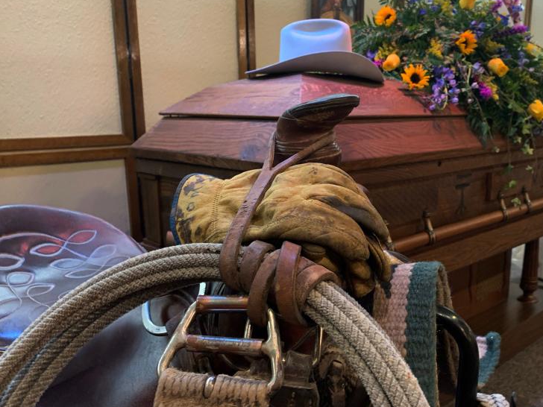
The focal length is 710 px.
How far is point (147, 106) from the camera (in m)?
2.07
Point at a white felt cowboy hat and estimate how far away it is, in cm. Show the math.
Location: (320, 51)
Edges: (248, 71), (378, 68)
Span in pixels = sqrt((378 - 248)^2 + (71 - 68)^2) = 130 px
True span: about 32.4 cm
Depth = focal length * true span / span in pixels = 710 * 32.4 / 130 = 177.0 cm
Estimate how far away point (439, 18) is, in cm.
211.6
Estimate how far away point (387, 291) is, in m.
0.93
